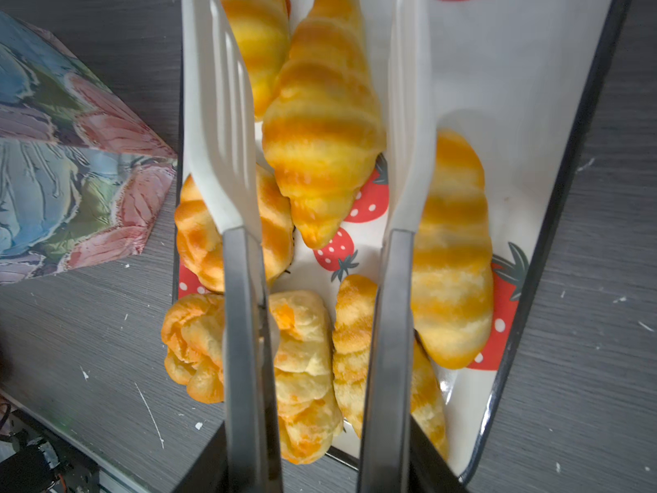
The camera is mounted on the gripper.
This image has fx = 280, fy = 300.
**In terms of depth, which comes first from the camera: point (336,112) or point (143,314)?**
point (336,112)

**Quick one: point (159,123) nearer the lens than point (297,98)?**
no

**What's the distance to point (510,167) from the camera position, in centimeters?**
16.4 centimeters

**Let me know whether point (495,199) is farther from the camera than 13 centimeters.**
yes

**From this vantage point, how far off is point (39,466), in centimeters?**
36.5 centimeters

